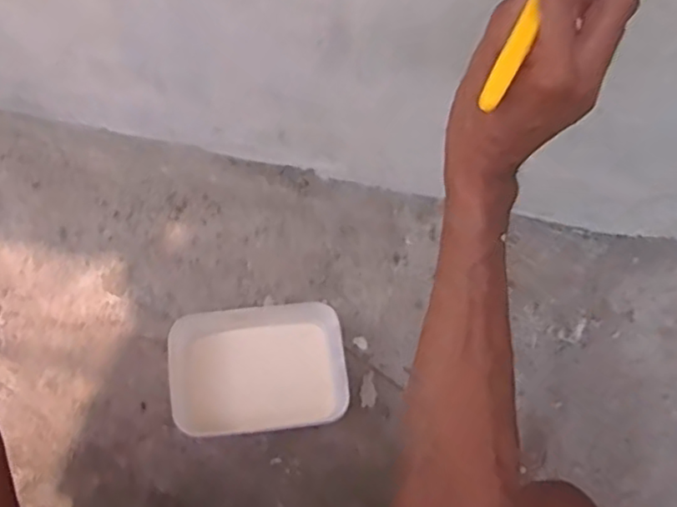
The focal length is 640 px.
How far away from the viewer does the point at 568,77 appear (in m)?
0.383

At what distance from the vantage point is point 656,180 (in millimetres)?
768

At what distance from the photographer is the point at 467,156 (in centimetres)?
41.8

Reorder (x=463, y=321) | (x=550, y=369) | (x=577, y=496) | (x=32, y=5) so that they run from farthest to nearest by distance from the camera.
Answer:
(x=550, y=369)
(x=32, y=5)
(x=577, y=496)
(x=463, y=321)

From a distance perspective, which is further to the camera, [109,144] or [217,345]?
[109,144]

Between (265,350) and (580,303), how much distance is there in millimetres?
424

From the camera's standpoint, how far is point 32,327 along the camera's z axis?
796 mm

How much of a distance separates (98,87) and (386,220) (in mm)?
408

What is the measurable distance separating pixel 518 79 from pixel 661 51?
263mm

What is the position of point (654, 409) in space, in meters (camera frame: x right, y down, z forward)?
(0.376, 0.189, 0.836)

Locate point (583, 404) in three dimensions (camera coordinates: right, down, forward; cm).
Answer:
(29.9, 19.0, 85.1)

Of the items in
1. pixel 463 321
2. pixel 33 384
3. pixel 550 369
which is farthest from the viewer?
pixel 550 369

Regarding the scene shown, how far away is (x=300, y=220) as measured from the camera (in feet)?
2.849

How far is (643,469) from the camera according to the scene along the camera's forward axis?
2.688ft

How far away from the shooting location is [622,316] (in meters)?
0.888

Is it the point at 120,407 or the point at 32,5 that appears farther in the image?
the point at 120,407

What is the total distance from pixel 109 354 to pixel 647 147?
0.661 meters

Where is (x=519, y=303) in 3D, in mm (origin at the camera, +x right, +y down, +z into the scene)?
(231, 65, 881)

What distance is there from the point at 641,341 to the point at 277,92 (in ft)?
1.821

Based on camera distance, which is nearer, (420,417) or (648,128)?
(420,417)

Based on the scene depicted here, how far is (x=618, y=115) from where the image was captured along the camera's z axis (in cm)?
67.0

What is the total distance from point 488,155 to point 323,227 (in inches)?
18.41

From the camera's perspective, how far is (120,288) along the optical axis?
0.823 m
